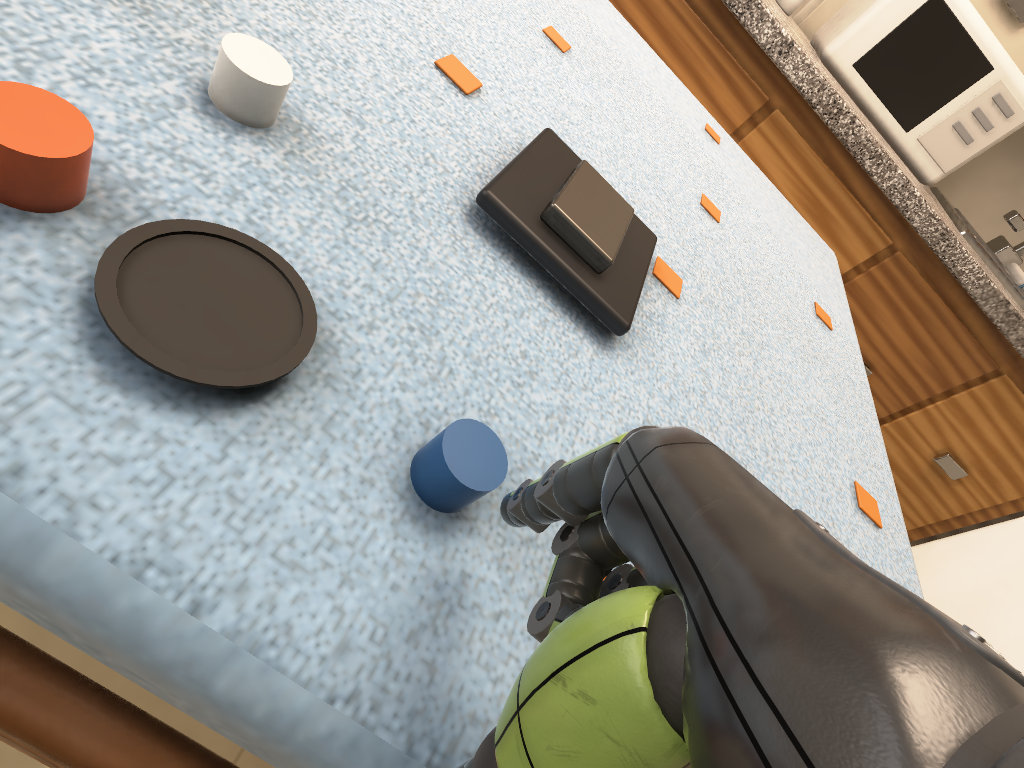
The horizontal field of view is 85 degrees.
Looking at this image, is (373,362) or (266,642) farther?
(373,362)

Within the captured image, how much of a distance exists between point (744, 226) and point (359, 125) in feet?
2.007

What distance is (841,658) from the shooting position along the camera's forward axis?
6.7cm

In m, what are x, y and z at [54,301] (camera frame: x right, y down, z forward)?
(-0.160, -0.029, 0.194)

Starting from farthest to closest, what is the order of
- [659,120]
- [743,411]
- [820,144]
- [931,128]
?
[931,128] → [820,144] → [659,120] → [743,411]

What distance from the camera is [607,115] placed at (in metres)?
0.658

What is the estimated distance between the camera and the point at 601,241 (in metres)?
0.390

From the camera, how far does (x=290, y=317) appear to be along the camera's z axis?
0.775 feet

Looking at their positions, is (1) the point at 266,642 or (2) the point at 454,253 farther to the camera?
(2) the point at 454,253

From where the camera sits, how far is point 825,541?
0.094 meters

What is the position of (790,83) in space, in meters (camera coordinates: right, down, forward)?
(0.726, -0.783, 1.449)

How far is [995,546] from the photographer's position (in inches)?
43.99

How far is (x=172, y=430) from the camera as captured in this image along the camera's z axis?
19.7 centimetres

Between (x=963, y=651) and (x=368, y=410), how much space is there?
221 millimetres

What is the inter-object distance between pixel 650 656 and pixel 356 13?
1.577ft

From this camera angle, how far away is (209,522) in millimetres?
190

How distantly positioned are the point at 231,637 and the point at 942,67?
2119mm

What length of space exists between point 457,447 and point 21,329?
0.155 m

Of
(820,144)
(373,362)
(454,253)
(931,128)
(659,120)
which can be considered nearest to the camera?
(373,362)

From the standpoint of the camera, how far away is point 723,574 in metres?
0.086

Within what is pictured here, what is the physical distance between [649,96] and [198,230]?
0.766 m

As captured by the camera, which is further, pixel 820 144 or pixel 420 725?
pixel 820 144

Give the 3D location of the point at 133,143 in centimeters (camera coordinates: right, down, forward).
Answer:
(-16.7, -10.6, 24.5)
